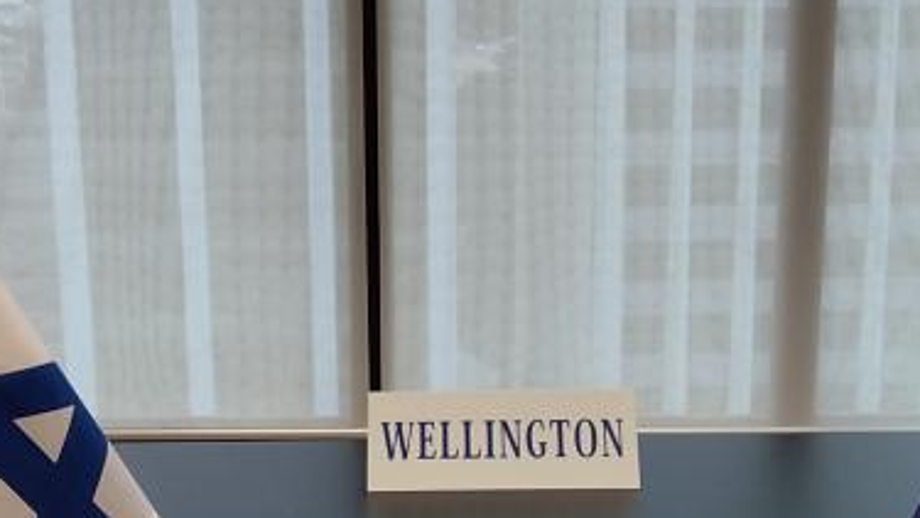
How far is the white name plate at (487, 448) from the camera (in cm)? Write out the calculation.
Edges: (366, 441), (640, 441)
True size ≈ 37.5 cm
Size in the image = 640 - 366 = 274 px
Focal length ≈ 910 px
Depth = focal length × true size / size in the image = 910 × 37.5 / 274 = 124.5 cm
